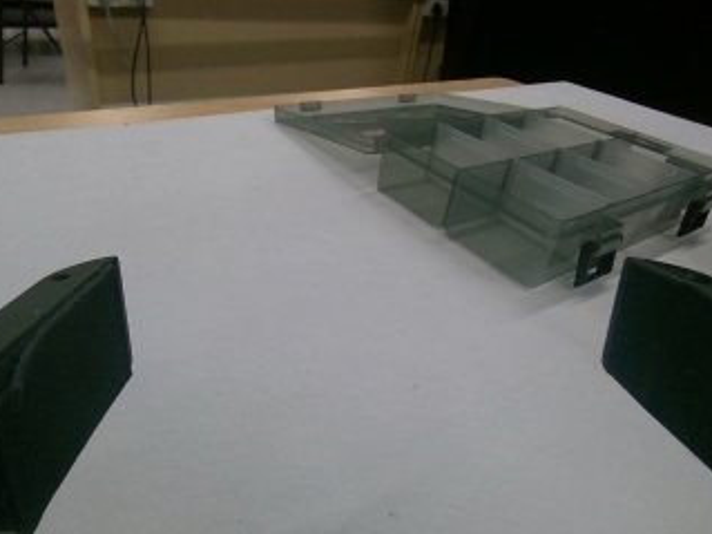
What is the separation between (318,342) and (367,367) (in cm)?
2.3

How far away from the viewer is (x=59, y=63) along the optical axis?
9.276 feet

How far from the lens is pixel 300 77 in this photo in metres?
1.693

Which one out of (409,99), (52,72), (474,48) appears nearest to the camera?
(409,99)

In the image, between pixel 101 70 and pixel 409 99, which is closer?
pixel 409 99

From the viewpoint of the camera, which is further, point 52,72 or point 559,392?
point 52,72

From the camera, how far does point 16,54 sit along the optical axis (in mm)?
2883

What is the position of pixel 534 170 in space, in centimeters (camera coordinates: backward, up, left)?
(-28.3, 5.5, -10.0)

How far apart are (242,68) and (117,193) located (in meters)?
1.450

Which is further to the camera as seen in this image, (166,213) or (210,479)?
(166,213)

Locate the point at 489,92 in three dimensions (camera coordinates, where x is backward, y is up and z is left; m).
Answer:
(-0.596, 0.210, -0.160)

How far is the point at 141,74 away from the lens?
1.380 meters

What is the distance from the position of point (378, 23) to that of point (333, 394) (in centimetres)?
182.3

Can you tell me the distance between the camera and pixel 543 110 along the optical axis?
40.0cm

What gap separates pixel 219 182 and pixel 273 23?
145.5 cm

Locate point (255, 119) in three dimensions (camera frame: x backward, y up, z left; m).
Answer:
(-0.410, 0.127, 0.087)

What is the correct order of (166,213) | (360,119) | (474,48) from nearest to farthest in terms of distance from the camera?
1. (166,213)
2. (360,119)
3. (474,48)

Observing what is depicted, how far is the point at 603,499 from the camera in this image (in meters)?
0.160

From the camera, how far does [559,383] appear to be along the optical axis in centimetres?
20.1

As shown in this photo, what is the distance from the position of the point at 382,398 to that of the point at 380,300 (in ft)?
0.193

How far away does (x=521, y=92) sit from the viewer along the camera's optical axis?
61.1 cm

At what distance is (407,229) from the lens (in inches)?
11.32

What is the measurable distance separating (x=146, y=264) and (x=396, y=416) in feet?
0.441
